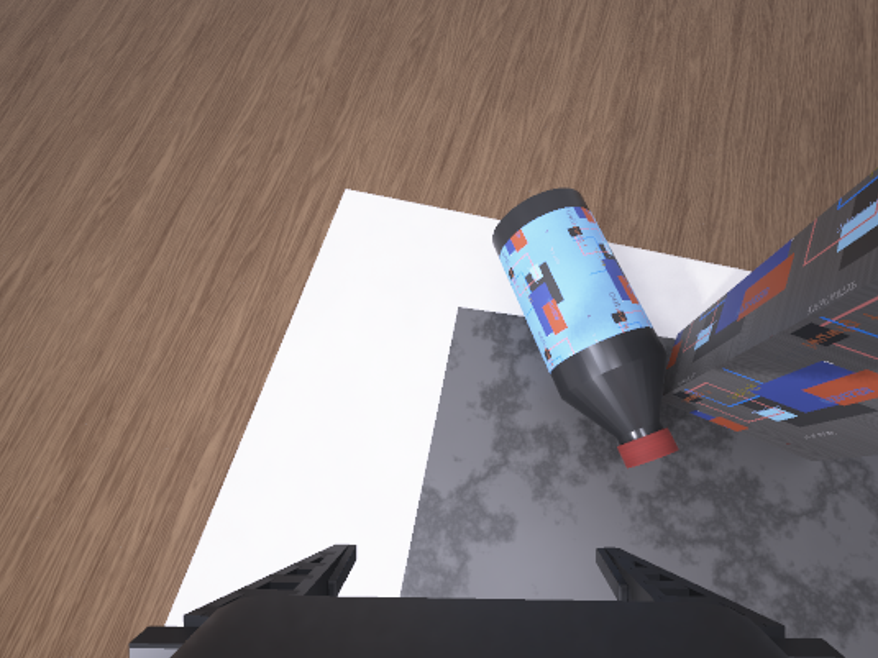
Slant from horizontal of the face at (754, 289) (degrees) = 90
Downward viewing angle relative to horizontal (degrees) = 68
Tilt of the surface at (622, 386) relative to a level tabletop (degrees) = 34
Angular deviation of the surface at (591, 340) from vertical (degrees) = 68
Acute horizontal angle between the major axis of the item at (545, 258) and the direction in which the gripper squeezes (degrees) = 70
